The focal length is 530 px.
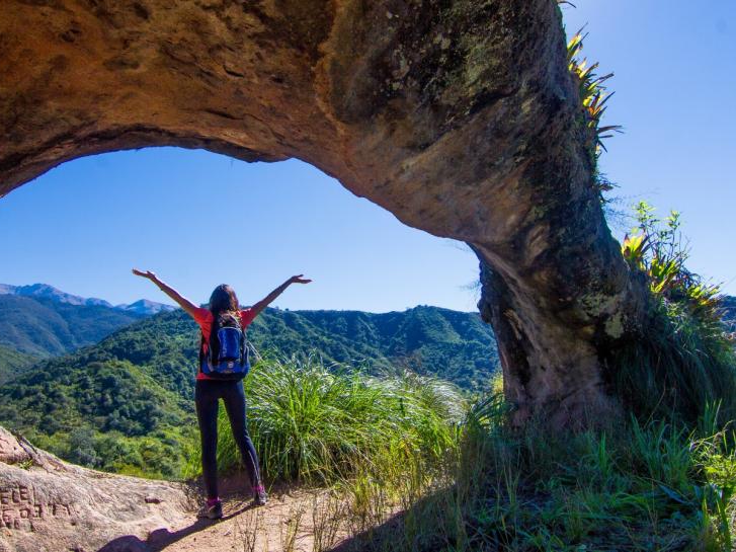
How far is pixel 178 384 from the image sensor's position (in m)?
26.4

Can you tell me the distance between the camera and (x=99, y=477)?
4031mm

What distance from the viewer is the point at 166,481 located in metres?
4.78

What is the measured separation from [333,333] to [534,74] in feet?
114

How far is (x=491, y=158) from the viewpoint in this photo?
3516 mm

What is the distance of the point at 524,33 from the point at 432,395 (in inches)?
196

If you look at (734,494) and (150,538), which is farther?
(150,538)

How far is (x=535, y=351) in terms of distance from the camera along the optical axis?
5238 millimetres

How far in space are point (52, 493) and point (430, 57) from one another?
11.8 ft

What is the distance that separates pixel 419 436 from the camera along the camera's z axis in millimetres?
5669

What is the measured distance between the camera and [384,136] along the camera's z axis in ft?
9.78

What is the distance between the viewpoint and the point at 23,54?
242 cm

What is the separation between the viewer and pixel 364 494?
3490 millimetres

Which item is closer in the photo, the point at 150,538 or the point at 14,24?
the point at 14,24

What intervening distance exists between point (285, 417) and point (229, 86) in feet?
12.0

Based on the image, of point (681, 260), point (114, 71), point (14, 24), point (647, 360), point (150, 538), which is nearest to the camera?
point (14, 24)

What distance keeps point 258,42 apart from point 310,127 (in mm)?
626

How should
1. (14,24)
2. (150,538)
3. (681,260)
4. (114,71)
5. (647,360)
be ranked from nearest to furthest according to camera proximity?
1. (14,24)
2. (114,71)
3. (150,538)
4. (647,360)
5. (681,260)

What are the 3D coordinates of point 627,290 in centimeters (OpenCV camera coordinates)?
(227, 13, 487)

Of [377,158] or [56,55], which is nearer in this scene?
[56,55]

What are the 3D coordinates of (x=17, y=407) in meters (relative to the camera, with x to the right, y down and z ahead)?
(-14.01, 5.27, 20.34)

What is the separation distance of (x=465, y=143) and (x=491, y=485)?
2166 millimetres

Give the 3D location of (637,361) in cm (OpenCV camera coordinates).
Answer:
(237, 75, 490)
